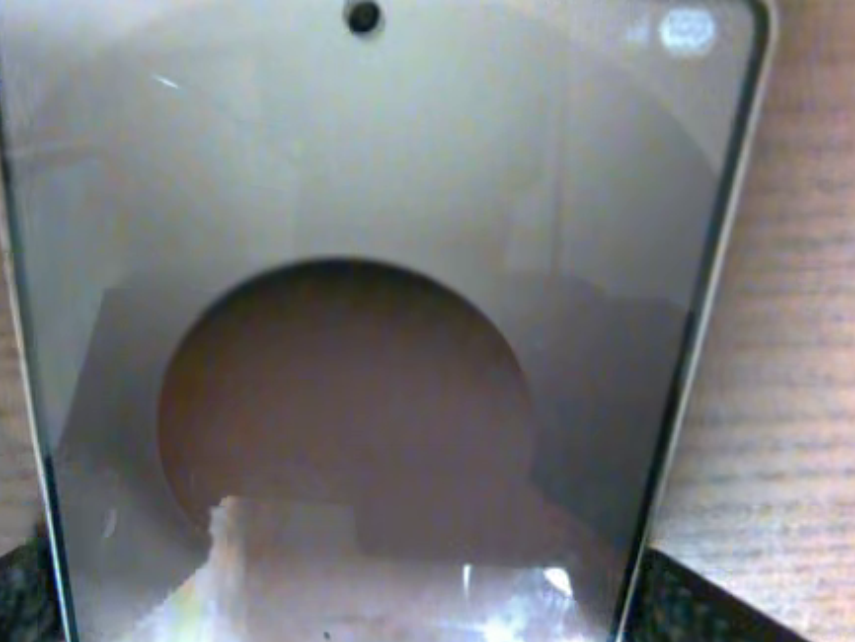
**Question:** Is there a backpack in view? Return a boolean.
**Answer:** false

**Question:** Locate the phone with one point.
**Answer:** (354,238)

